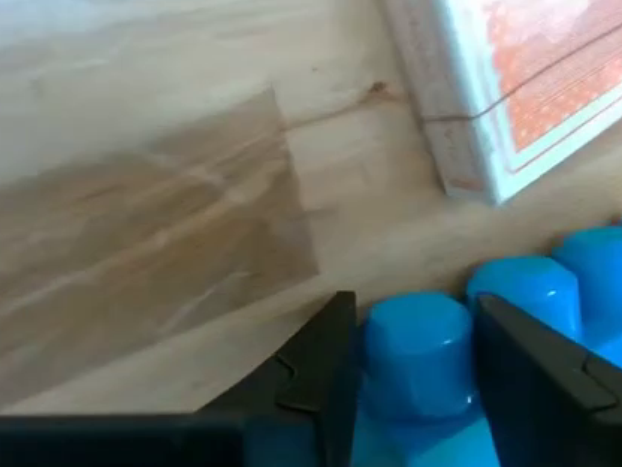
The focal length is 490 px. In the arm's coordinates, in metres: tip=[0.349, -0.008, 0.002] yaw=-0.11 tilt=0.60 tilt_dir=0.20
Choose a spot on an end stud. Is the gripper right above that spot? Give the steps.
End stud: at (417, 362)
Spot straight below the gripper: (420, 318)
Error right in the picture ≈ -0.012 m
Error up in the picture ≈ -0.002 m
Picture right, in the arm's axes = (cos(yaw), sin(yaw)) = (cos(-0.11), sin(-0.11)) = (0.994, -0.110)
Picture up, in the arm's axes = (-sin(yaw), cos(yaw)) = (0.110, 0.994)
Move = error right * picture right + error up * picture up = -0.012 * (0.994, -0.110) + (-0.002) * (0.110, 0.994) = (-0.012, -0.001) m
Goal = tip + move = (0.349, -0.008) + (-0.012, -0.001) = (0.337, -0.009) m
Distance to move = sqrt((-0.012)^2 + (-0.001)^2) = 0.012 m
Lined up (within 0.02 m)? 0.012 < 0.02, so yes
